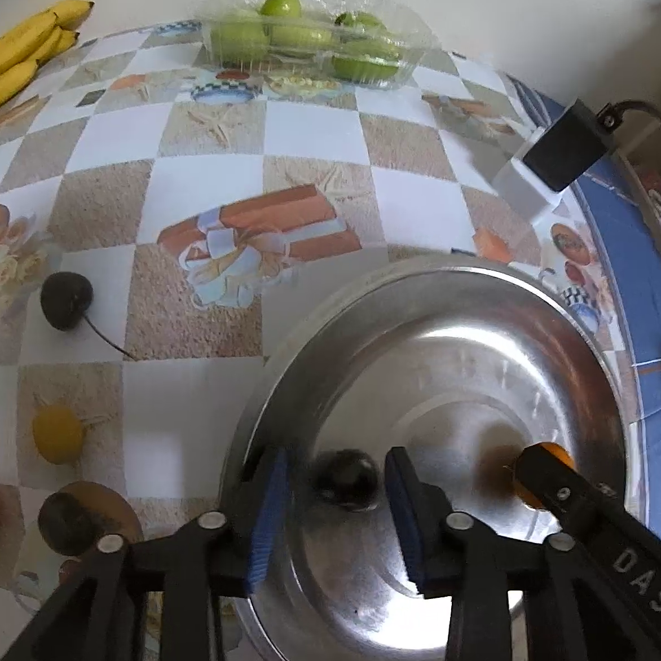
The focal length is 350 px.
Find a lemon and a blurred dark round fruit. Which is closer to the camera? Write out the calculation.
Lemon: pixel (58, 434), depth ≈ 10.9 cm
Blurred dark round fruit: pixel (347, 481), depth ≈ 13.2 cm
Compare the depths: 10.9 < 13.2
Closer to the camera: lemon
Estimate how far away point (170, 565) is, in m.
0.061
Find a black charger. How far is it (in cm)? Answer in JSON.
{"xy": [563, 145], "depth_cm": 16.0}
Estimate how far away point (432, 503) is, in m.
0.088
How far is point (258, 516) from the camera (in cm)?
8.1
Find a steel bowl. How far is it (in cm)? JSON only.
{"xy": [439, 283], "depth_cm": 15.3}
